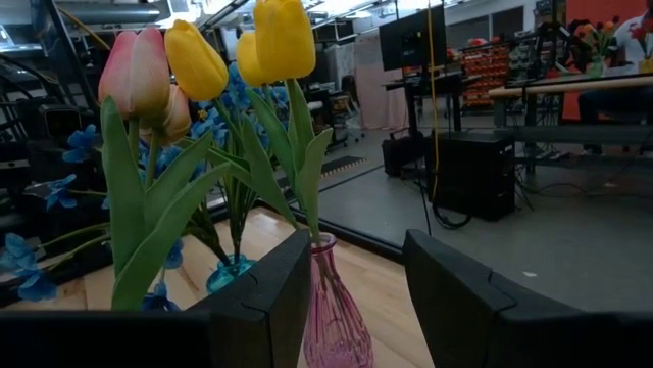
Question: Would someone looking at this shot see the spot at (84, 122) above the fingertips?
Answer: yes

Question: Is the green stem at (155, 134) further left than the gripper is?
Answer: yes

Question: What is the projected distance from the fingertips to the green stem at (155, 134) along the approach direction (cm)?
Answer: 9.5 centimeters

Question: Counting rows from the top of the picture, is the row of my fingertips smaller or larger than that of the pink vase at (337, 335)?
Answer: smaller

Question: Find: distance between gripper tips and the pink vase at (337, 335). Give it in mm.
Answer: 221 millimeters

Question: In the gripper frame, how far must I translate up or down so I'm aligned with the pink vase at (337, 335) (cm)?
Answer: 17.5 centimeters down

